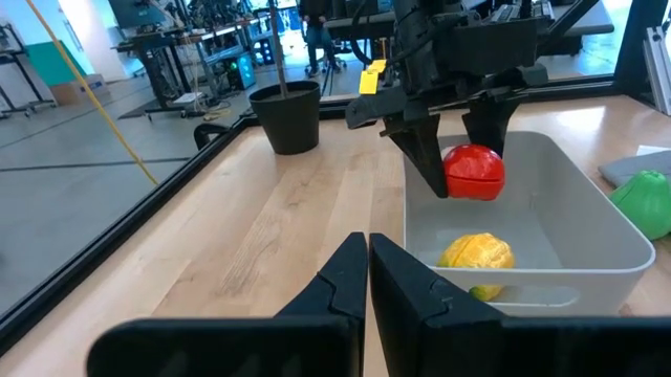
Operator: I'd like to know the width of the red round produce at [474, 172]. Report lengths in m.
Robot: Probably around 0.048m.
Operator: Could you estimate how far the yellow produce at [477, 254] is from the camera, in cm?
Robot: Looks like 25.2cm.
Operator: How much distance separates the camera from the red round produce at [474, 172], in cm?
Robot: The camera is 28.5cm from the red round produce at [474, 172].
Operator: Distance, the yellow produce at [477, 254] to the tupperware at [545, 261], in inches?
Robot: Straight line: 3.1in.
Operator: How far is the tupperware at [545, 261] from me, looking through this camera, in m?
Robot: Estimated at 0.283m.
